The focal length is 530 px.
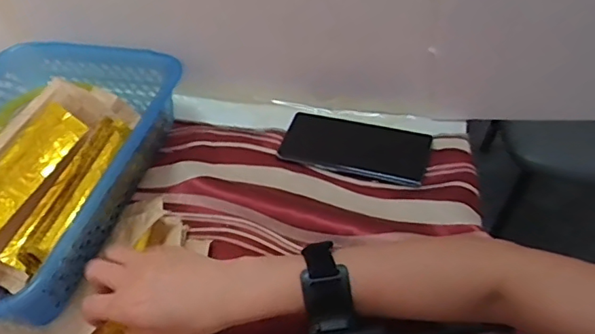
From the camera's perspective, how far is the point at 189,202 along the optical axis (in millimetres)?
557

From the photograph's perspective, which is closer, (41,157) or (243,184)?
(41,157)

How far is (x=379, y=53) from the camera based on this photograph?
59.0 cm

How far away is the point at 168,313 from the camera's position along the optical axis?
0.396 meters

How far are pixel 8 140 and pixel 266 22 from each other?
33.8cm

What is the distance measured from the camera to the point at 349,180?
1.829 feet

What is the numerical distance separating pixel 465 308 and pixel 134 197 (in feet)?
1.146

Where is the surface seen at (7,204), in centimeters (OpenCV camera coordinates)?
(-25.7, 3.3, 47.2)

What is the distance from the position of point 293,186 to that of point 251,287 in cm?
18.2

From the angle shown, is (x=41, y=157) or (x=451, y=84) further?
(x=451, y=84)

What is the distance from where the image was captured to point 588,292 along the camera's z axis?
0.347 meters

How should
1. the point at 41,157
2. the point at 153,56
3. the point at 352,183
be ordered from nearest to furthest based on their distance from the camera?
the point at 41,157 < the point at 352,183 < the point at 153,56

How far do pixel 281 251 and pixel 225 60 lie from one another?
13.07 inches

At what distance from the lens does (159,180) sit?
57.5 cm

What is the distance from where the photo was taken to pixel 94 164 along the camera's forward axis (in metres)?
0.492

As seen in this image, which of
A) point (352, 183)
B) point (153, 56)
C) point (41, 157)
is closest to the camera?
point (41, 157)

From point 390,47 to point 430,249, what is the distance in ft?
0.795

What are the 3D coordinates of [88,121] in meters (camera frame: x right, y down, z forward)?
(-0.215, -0.046, 0.548)

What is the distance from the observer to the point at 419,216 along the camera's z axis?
0.520 m

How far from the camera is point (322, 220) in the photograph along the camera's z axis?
0.522 metres

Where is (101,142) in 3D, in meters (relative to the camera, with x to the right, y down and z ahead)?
(-0.185, -0.023, 0.503)

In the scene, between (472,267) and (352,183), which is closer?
(472,267)

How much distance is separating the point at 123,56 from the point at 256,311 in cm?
37.2
